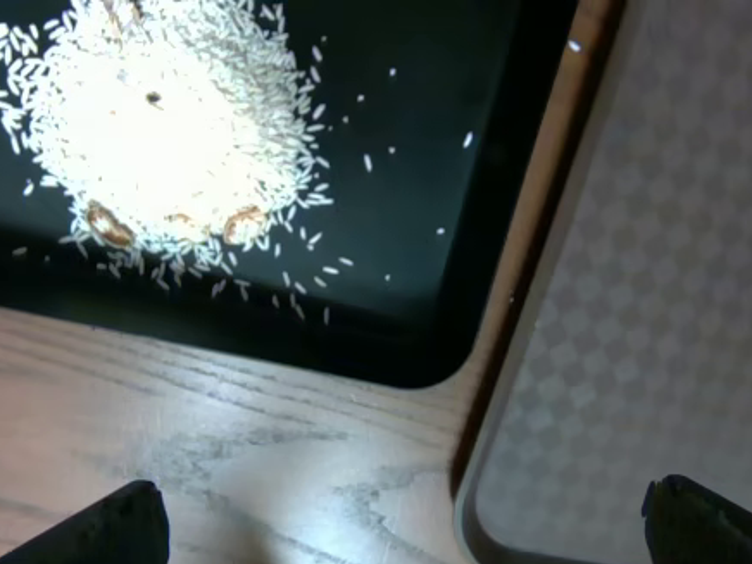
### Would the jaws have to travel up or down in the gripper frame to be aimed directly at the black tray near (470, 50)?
up

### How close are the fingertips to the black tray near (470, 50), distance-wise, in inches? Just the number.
8

